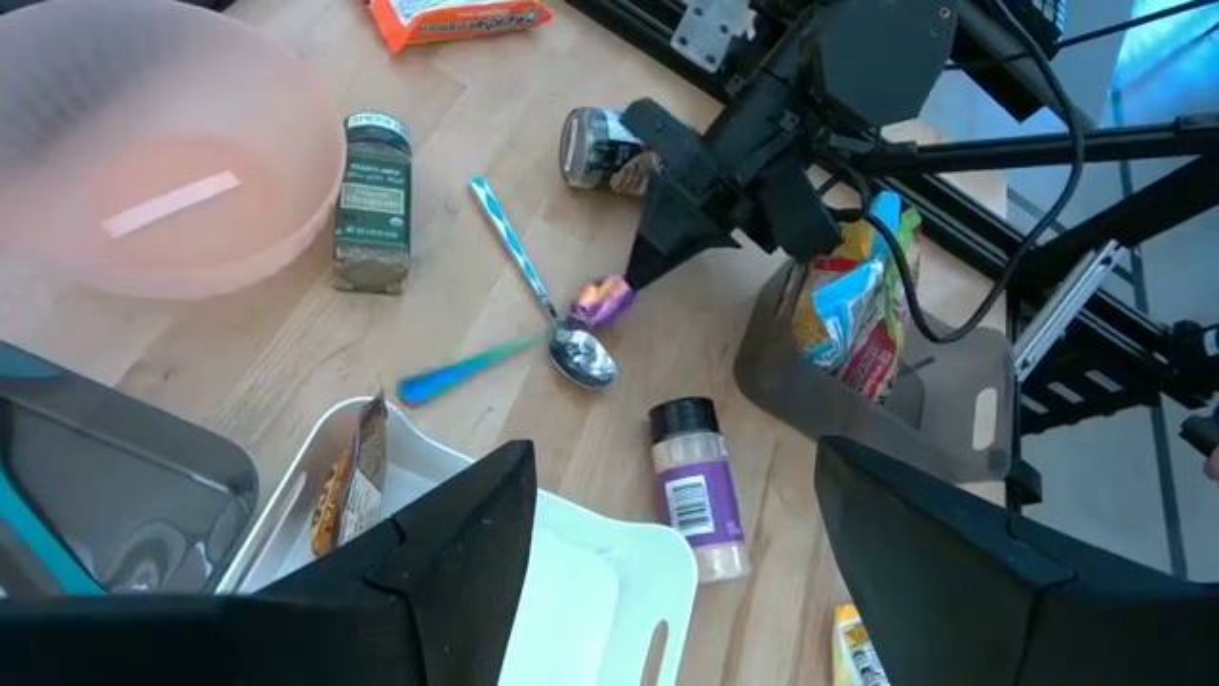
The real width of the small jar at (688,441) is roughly 1.7 inches.
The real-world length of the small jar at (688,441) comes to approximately 4.3 inches.
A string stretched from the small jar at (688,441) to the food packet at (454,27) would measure 14.2 inches.
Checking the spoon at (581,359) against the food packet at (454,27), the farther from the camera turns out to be the food packet.
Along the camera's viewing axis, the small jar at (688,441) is 15.1 inches out.
